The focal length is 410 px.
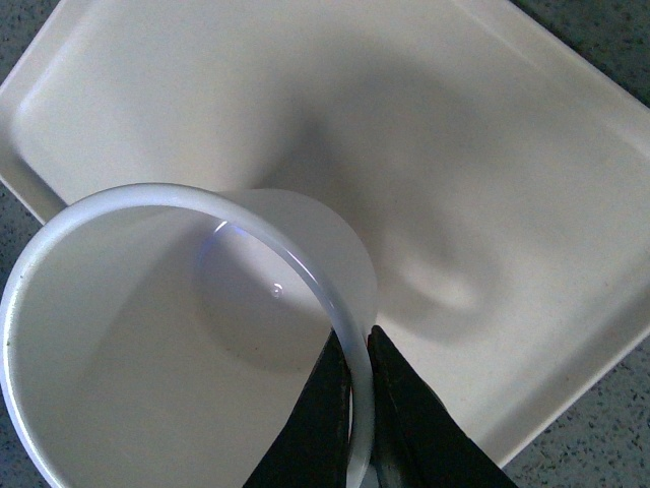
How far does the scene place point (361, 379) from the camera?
80mm

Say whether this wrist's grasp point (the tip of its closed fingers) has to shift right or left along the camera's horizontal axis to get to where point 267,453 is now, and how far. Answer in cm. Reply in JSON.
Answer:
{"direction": "left", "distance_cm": 1.7}

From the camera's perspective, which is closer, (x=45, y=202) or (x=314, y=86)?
(x=314, y=86)

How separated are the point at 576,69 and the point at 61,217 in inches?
7.26

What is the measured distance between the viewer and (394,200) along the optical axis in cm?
17.6

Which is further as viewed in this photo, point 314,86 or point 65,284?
point 314,86

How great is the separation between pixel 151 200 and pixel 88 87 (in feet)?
0.53

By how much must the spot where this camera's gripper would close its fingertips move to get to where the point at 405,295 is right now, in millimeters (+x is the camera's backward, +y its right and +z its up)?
(-75, 27, 2)

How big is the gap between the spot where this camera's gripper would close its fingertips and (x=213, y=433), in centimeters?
6.7

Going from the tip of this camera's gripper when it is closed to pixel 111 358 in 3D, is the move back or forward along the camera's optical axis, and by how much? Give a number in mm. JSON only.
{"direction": "forward", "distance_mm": 23}

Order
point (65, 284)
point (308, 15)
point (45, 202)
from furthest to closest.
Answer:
point (45, 202) → point (308, 15) → point (65, 284)

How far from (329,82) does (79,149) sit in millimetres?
129

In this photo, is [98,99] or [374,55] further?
[98,99]

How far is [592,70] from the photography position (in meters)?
0.16

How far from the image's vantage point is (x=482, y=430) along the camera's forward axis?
170mm

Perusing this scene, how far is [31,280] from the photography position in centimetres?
8.9

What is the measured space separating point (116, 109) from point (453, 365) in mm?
198

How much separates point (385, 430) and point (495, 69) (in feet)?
0.52

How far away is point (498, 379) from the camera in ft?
0.56

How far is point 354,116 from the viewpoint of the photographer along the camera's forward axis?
17.9cm

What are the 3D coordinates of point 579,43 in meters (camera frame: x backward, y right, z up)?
(-0.163, 0.103, 0.084)

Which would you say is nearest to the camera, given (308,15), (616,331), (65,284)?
(65,284)

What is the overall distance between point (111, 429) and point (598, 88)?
0.21 m

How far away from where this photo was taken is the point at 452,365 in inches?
6.77

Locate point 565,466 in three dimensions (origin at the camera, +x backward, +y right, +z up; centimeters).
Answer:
(-16.7, 10.0, -9.0)

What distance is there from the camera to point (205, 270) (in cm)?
17.5

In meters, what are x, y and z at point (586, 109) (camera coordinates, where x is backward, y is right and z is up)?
(-0.162, 0.105, 0.056)
